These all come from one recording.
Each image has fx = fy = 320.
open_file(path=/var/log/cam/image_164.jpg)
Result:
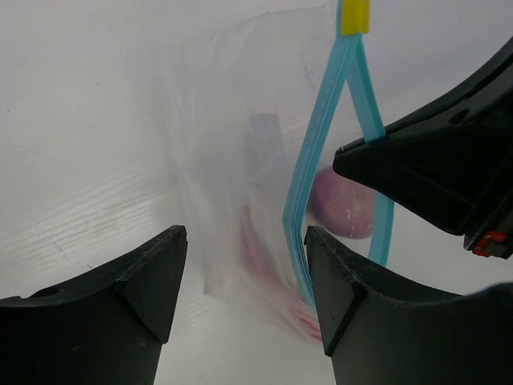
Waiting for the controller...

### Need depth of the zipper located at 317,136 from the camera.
16.5 centimeters

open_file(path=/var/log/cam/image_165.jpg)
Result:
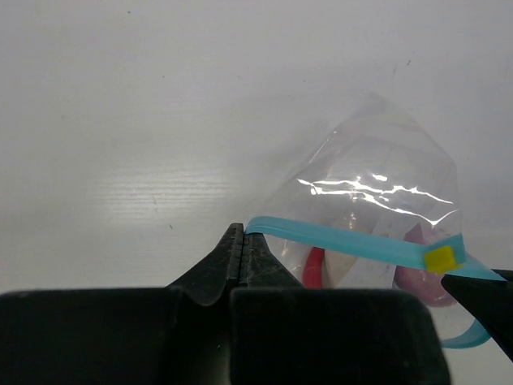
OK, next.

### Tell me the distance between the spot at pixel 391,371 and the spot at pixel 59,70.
38.3 centimeters

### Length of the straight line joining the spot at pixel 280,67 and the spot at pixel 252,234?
24.8 centimeters

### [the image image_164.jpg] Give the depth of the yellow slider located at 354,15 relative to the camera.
13.9 centimeters

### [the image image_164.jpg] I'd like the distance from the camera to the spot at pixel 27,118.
27.5 centimeters

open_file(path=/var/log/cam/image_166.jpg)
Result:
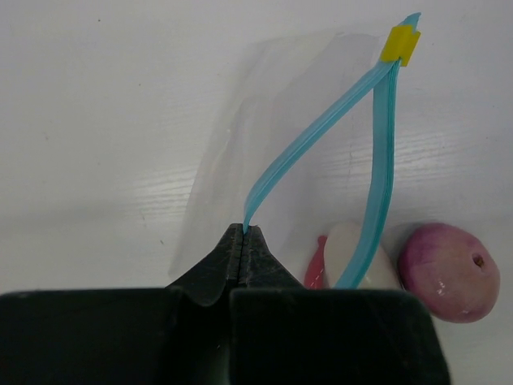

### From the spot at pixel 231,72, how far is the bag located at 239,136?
5.9 centimeters

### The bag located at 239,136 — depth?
29.7 centimeters

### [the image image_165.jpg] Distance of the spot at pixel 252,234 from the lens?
12.8 centimeters

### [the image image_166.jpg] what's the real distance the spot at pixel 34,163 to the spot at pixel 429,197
38.1 centimeters

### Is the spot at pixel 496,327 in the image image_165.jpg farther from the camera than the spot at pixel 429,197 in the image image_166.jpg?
No

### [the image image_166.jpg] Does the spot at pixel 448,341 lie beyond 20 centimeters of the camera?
Yes

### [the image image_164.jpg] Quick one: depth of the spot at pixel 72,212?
28.4 centimeters

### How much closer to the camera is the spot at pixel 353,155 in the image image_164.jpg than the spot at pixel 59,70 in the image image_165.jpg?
13.5 centimeters

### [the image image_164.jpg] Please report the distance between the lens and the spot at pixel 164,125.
30.2 centimeters

